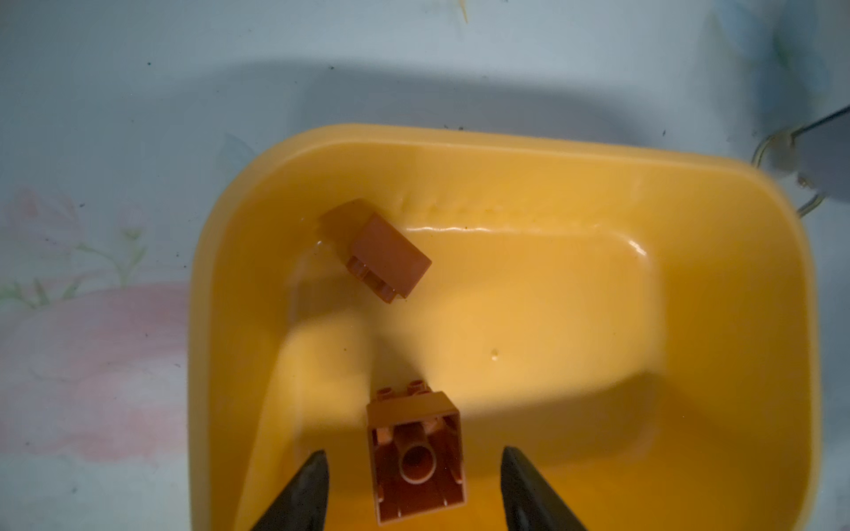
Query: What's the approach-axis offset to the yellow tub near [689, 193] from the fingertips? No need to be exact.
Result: Estimated 7 cm.
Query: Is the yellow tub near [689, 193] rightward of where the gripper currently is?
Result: yes
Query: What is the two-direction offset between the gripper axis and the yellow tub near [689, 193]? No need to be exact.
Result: It's 12 cm to the right and 6 cm up.
